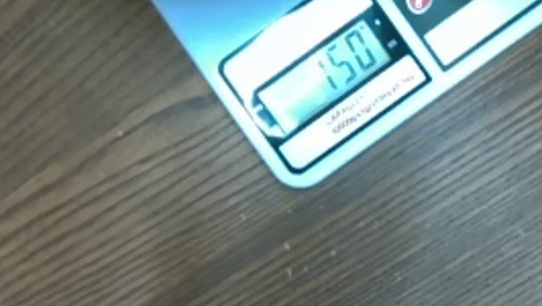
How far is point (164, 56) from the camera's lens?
292 mm

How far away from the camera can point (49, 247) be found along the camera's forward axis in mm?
297

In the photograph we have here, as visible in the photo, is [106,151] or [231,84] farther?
[106,151]

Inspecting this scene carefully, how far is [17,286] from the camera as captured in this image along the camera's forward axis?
29.9cm

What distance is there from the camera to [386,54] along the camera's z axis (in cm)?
26.3

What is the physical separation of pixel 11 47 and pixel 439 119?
192mm

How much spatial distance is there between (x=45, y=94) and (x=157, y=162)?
5.9 cm

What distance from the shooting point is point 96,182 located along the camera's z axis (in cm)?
29.5

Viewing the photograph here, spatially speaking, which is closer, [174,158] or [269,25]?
[269,25]

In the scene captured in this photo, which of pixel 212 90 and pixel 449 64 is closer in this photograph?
pixel 449 64

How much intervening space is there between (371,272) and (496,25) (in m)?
0.114

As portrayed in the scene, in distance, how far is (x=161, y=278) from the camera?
29.0cm

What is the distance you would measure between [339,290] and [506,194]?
81 mm

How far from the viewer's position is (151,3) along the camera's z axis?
293 millimetres

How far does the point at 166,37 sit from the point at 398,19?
10.2 cm

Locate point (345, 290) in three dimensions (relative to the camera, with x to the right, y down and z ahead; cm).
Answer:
(3.2, 5.8, 28.1)

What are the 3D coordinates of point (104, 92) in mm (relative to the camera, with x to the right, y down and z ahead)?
(-73, -27, 295)

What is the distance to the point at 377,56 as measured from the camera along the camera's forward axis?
26.3 centimetres

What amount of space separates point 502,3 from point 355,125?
0.077 metres

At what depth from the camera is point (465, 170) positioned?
0.903 feet

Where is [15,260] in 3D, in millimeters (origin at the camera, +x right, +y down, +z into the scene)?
(-112, 47, 299)
